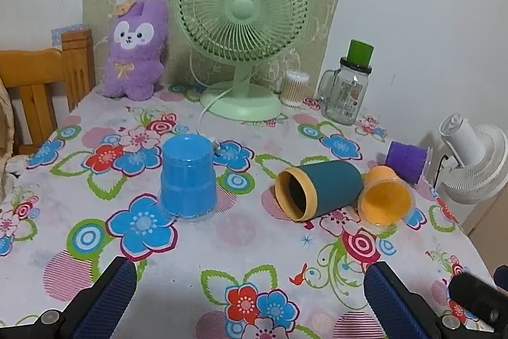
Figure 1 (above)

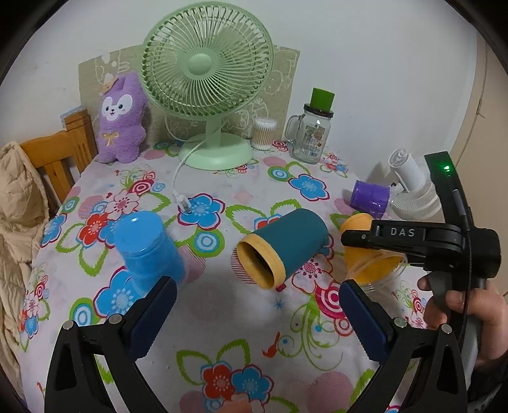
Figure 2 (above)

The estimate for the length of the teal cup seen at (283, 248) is 12.6 centimeters.
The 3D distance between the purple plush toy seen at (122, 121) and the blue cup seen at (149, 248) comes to 36.0 centimeters.
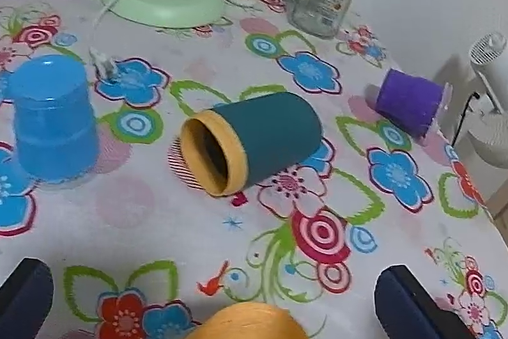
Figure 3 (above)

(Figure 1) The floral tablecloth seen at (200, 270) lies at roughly 25.9 centimeters from the camera.
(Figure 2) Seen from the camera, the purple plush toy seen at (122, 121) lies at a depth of 31.7 centimeters.
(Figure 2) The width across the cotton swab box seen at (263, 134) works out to 5.6 centimeters.
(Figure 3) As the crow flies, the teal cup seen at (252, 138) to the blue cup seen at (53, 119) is 13.9 centimeters.
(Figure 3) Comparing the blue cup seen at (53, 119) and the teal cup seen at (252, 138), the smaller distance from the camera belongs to the blue cup.
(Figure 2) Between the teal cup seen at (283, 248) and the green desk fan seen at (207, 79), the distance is 25.7 centimeters.
